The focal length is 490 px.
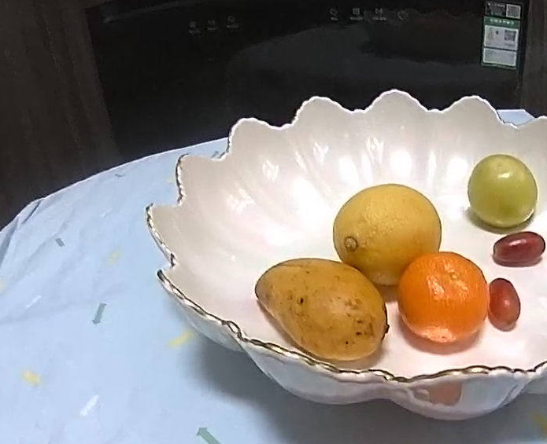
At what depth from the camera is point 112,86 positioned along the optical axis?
701 mm

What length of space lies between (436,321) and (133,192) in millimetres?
301

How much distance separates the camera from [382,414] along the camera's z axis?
195 mm

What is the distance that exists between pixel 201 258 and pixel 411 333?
11.4 cm

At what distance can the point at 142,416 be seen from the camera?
21.1 cm

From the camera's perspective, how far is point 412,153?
1.155 ft

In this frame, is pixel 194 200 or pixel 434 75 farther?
pixel 434 75

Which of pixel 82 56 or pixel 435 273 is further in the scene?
pixel 82 56

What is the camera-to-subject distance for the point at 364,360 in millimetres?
215

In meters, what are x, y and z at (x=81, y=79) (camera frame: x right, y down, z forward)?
(-0.297, -0.233, 0.693)

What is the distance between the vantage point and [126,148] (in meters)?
0.761

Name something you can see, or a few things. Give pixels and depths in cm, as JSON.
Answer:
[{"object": "mango", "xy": [323, 308], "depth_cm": 20.3}, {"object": "white scalloped bowl", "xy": [213, 182], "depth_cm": 30.0}, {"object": "green fruit", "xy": [502, 190], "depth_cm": 28.2}, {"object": "lemon", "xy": [386, 233], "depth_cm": 22.6}, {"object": "mandarin", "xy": [443, 298], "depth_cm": 20.6}, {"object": "oven", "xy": [308, 41], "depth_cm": 59.2}]

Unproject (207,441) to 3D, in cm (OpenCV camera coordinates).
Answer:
(-3.1, 9.5, 19.6)

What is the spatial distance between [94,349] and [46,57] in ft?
1.809

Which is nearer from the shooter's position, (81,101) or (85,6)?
(85,6)

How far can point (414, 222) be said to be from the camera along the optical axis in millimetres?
228

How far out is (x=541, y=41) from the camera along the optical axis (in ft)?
1.625

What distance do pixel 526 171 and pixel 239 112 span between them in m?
0.460
